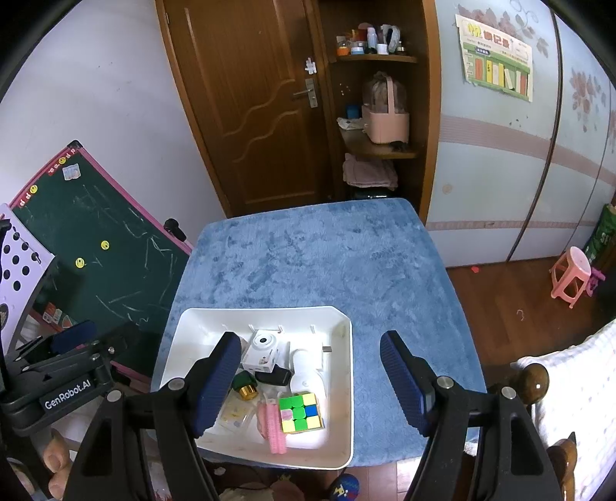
Q: Which one is deeper in the image, the spot at pixel (471, 176) or the spot at pixel (449, 266)?
A: The spot at pixel (449, 266), I'd say.
Q: The spot at pixel (282, 130) is how far from the camera, in cm? Roughly is fine.
A: Roughly 125 centimetres from the viewpoint.
Q: Can you tell how far the spot at pixel (164, 189) is from the camera, in cm? Roughly is fine.
A: It's roughly 99 centimetres from the lens.
